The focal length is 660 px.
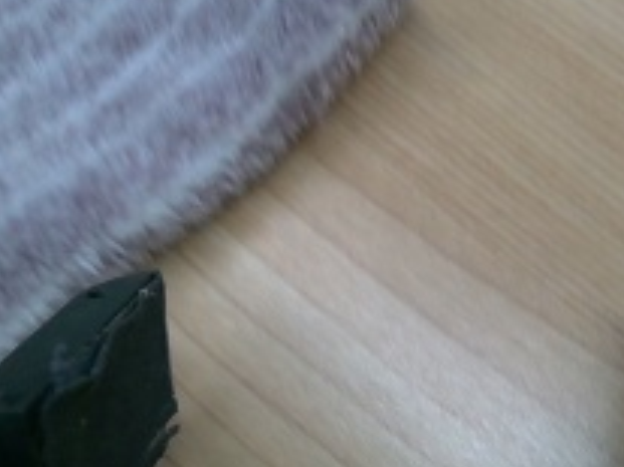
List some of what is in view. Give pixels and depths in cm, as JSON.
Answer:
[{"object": "towel", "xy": [1, 100], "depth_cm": 12.8}]

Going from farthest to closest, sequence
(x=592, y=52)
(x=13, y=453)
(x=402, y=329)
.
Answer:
(x=592, y=52) → (x=402, y=329) → (x=13, y=453)

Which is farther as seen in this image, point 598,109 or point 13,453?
point 598,109

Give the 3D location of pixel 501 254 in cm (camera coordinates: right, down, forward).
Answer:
(3.4, 0.4, 11.5)

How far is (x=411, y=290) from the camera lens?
0.11 m

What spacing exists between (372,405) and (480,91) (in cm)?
6.7

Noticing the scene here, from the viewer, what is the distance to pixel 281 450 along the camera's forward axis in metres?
0.10

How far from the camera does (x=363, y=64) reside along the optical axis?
0.14 meters

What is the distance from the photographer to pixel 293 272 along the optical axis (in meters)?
0.12

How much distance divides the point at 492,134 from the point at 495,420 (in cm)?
5.6

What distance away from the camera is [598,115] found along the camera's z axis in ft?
0.41

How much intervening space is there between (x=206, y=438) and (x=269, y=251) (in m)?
0.03

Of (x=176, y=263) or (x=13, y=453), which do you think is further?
(x=176, y=263)

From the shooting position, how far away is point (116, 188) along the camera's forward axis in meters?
0.12

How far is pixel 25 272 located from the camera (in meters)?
0.12

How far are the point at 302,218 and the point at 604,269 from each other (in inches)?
2.16

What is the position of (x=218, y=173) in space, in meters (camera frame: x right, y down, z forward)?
(-0.016, -0.010, 0.118)

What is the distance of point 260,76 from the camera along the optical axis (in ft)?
0.40
